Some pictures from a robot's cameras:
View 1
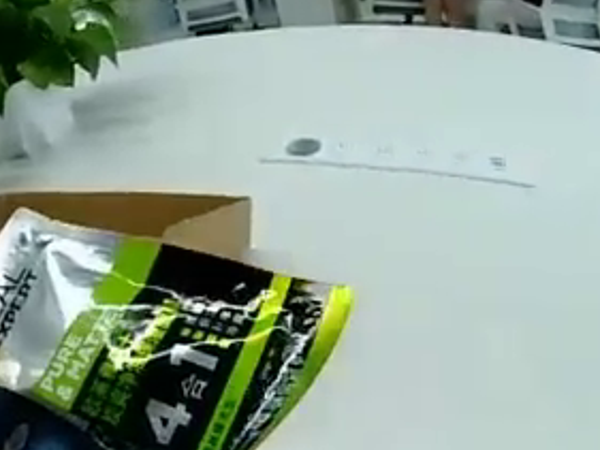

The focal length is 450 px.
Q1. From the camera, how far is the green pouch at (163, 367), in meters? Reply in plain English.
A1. Roughly 0.138 m.

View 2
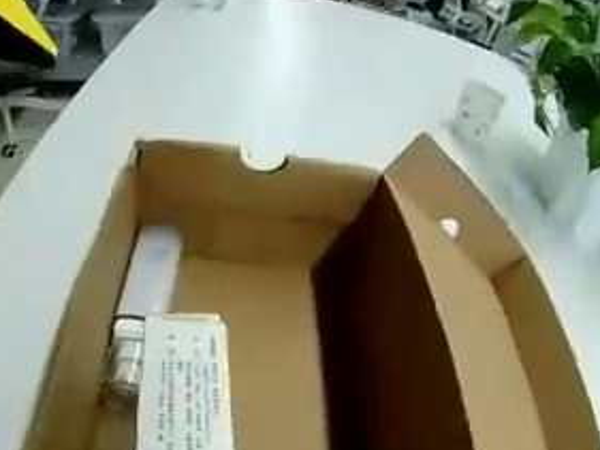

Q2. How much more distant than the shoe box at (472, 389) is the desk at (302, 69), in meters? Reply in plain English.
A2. Around 0.512 m deeper.

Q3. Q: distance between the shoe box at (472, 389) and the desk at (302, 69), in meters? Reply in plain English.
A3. I'd say 0.604 m.

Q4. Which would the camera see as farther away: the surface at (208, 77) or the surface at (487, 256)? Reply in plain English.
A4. The surface at (208, 77), it's more distant.

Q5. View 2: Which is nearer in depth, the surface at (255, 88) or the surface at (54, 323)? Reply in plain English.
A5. The surface at (54, 323) sits closer.

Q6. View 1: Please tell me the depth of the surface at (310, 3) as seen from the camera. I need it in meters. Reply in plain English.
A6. The surface at (310, 3) sits about 2.819 m away.

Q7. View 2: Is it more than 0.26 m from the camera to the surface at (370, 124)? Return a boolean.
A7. True

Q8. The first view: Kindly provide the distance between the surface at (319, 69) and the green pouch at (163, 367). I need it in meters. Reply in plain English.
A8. Roughly 0.663 m in a straight line.

